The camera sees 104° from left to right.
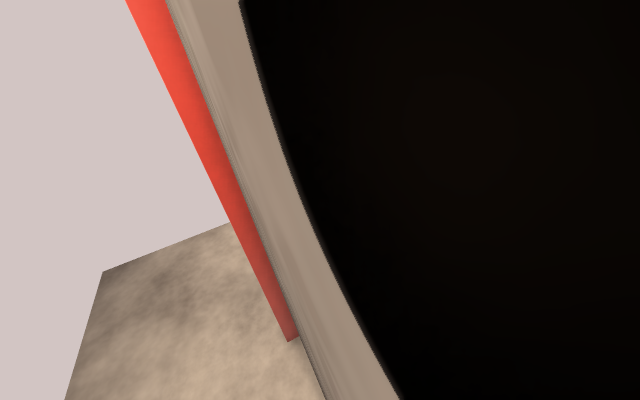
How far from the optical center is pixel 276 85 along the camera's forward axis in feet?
0.749

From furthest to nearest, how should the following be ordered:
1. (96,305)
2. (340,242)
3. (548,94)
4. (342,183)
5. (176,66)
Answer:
(96,305), (176,66), (340,242), (342,183), (548,94)

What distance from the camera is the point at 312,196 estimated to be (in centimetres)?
25.7

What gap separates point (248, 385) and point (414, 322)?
979mm

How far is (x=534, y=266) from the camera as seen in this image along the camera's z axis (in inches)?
2.72

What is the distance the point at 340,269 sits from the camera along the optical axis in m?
0.264

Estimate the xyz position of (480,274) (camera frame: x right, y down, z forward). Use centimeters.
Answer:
(5.6, 2.6, 8.8)

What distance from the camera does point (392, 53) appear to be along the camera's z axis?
0.087m

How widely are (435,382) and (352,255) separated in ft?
0.314

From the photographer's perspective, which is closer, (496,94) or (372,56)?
(496,94)

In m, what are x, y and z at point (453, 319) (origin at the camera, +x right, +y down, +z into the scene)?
(0.059, 0.053, 0.113)

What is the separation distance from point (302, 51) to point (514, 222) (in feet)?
0.463

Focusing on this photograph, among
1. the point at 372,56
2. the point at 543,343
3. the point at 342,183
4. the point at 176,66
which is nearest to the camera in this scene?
the point at 543,343

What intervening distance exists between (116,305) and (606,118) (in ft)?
5.439

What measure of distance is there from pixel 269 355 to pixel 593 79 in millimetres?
1115

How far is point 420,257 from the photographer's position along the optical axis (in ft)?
0.389

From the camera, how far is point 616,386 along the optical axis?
61 mm

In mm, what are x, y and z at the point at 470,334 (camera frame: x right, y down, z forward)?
(62, 56, 106)

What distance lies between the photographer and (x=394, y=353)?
0.673ft

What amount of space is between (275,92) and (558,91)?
0.224 metres

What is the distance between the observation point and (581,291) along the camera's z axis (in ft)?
0.199

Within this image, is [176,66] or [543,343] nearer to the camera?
[543,343]
